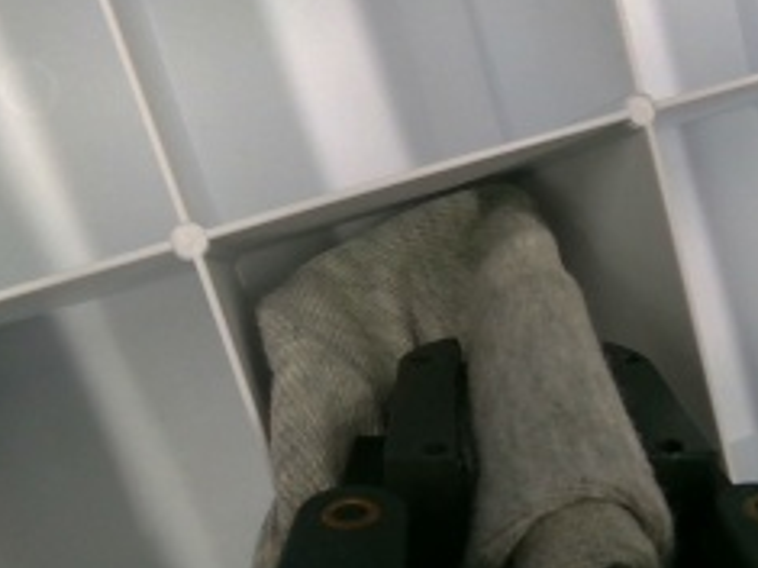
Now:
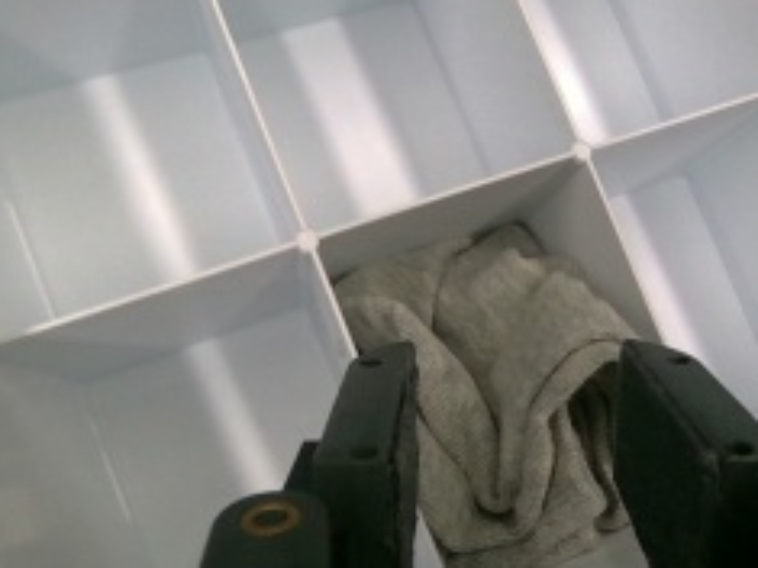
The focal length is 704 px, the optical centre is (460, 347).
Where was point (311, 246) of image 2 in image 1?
[195, 251]
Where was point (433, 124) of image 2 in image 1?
[423, 2]
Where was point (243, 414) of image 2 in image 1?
[134, 405]
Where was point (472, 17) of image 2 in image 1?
out of view
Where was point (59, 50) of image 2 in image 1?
out of view
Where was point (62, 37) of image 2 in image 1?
out of view
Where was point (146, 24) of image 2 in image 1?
out of view
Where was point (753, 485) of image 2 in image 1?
on the gripper
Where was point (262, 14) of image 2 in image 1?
out of view
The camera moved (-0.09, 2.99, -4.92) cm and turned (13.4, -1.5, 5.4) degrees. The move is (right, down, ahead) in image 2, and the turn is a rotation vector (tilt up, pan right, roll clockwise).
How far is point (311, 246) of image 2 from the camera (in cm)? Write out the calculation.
In image 1: (195, 251)
Lens distortion: small
With the camera's turn undone = (195, 251) rotated by (-13.4, 1.5, -5.4) degrees = (216, 441)
Parallax in y = 441 - 246 = 195 px
Pixels from centre = 441 - 347 = 94 px
Depth = (focal length * move down - pixels from centre * move ahead) / parallax = (704 * 2.99 - 94 * (-4.92)) / 195 = (2104.96 - (-462.48)) / 195 = 2567.44 / 195 = 13.2 cm
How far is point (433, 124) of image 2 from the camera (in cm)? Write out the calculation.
In image 1: (423, 2)
Lens distortion: small
With the camera's turn undone = (423, 2) rotated by (-13.4, 1.5, -5.4) degrees = (421, 192)
Parallax in y = 192 - 124 = 68 px
Pixels from centre = 192 - 347 = -155 px
Depth = (focal length * move down - pixels from centre * move ahead) / parallax = (704 * 2.99 - (-155) * (-4.92)) / 68 = (2104.96 - 762.6) / 68 = 1342.36 / 68 = 19.7 cm
